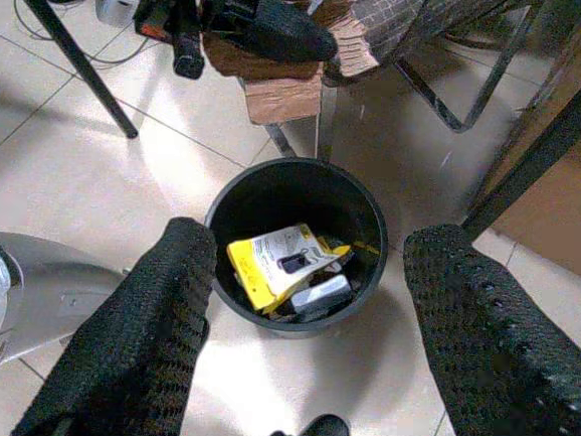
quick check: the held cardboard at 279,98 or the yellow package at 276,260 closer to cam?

The held cardboard.

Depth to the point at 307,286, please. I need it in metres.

Approximately 0.647 metres.

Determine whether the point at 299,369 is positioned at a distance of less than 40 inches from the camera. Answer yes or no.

Yes.

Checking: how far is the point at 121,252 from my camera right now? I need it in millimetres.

Approximately 809 millimetres.

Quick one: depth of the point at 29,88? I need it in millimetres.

Approximately 1007 millimetres.

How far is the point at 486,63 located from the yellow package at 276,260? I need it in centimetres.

Approximately 70.0 centimetres.

